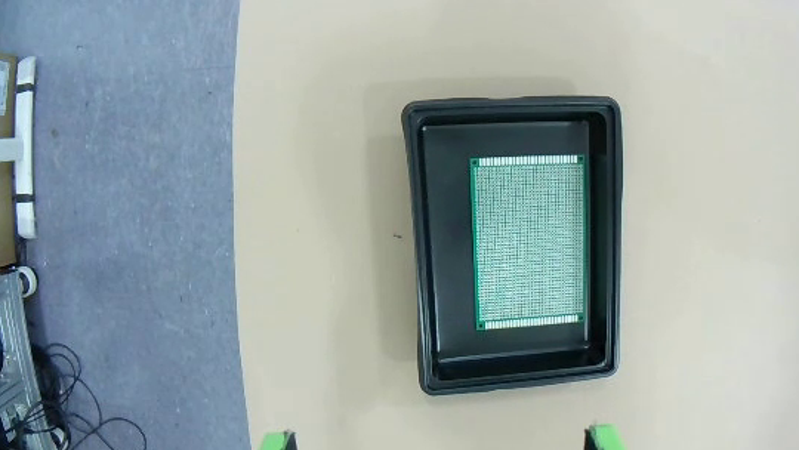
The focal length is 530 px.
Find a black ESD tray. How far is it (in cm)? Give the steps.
Position in the image: (449, 132)
Opposite edges: (416, 248), (618, 235)
Apparent size = √((618 − 416)² + (248 − 235)²) = 202 px
Physical size ≈ 13.1 cm
Depth = focal length × physical size / apparent size = 530 × 13.1 / 202 = 34.4 cm
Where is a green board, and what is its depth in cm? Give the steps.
Position in the image: (527, 199)
Opposite edges: (527, 156), (532, 326)
Apparent size = √((532 − 527)² + (326 − 156)²) = 170 px
Physical size ≈ 11.9 cm
Depth = focal length × physical size / apparent size = 530 × 11.9 / 170 = 37.1 cm
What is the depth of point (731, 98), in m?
0.35
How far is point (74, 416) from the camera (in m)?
1.27
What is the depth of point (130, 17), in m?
1.02
